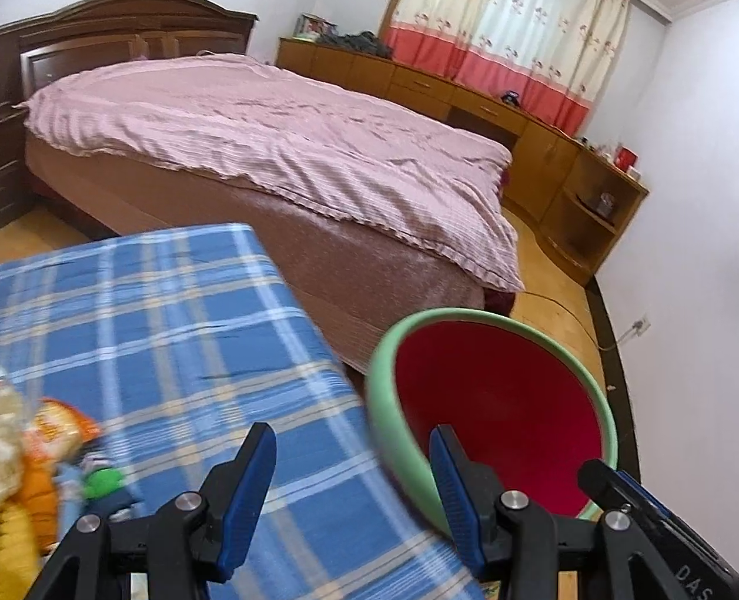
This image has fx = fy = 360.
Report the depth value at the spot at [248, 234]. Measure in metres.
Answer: about 0.394 m
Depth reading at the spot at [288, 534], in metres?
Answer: about 0.173 m
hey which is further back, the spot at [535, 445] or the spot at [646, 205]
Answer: the spot at [646, 205]
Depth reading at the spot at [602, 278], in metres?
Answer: about 1.904 m
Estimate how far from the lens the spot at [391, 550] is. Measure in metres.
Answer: about 0.181 m
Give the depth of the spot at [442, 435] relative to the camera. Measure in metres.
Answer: about 0.102 m
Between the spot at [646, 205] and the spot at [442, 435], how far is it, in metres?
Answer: about 2.308 m
